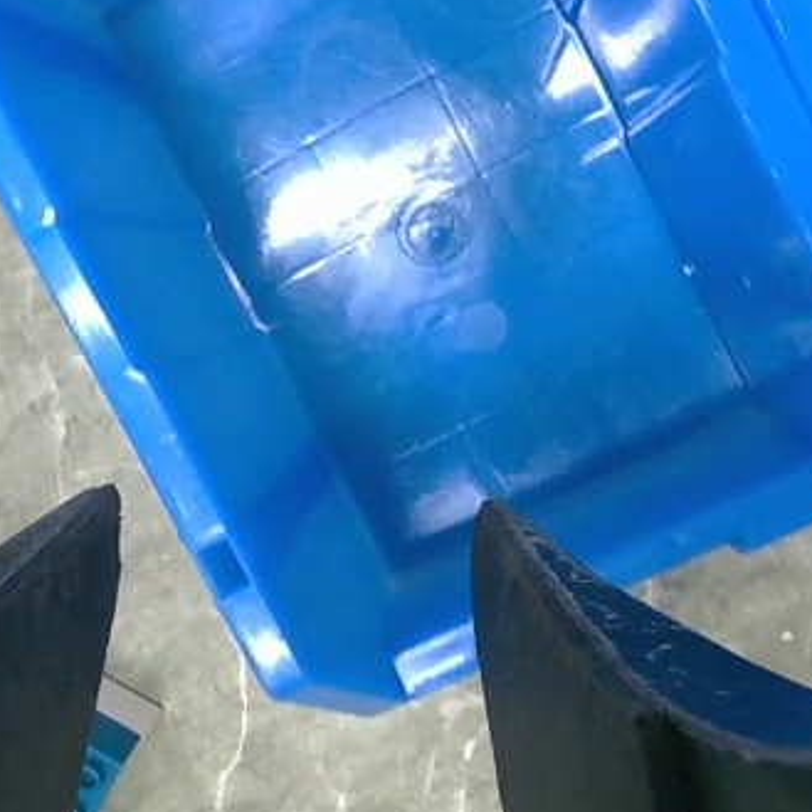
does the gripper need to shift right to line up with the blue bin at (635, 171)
yes
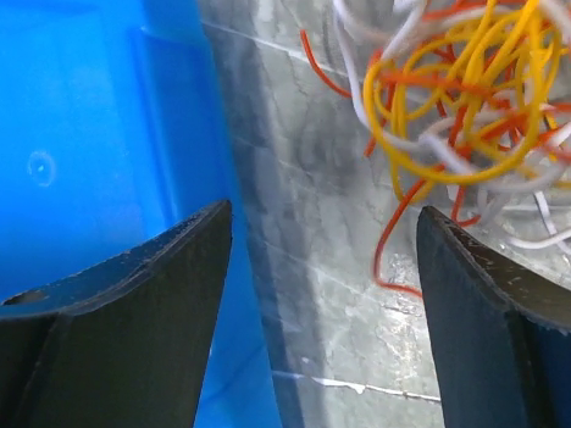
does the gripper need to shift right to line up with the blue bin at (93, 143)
no
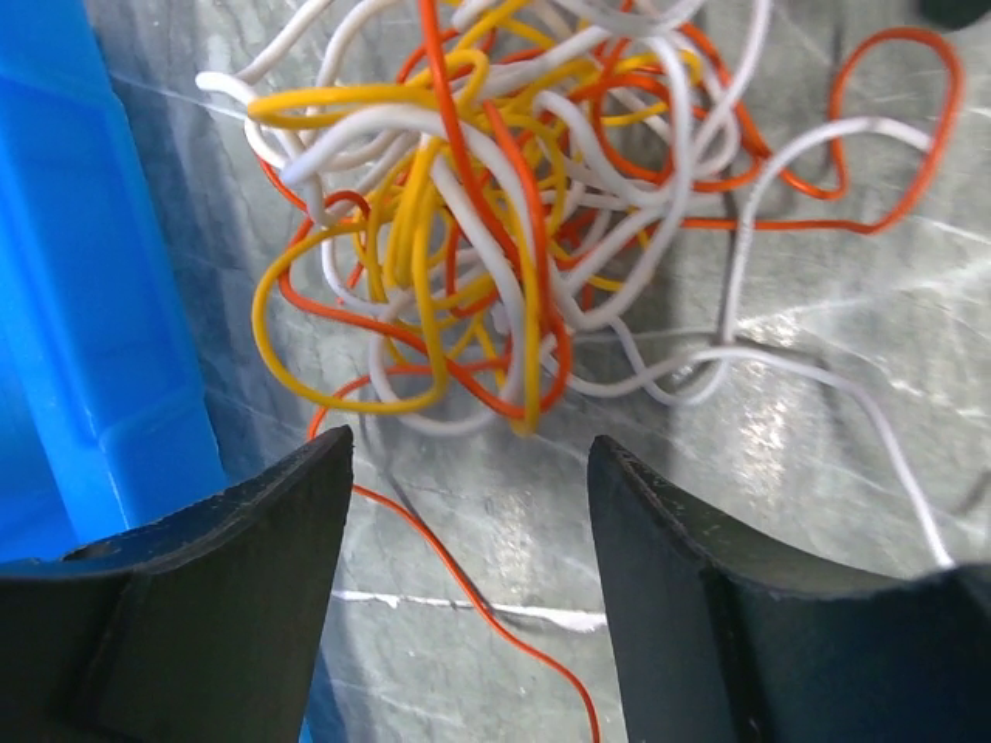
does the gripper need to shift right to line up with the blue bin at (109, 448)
no
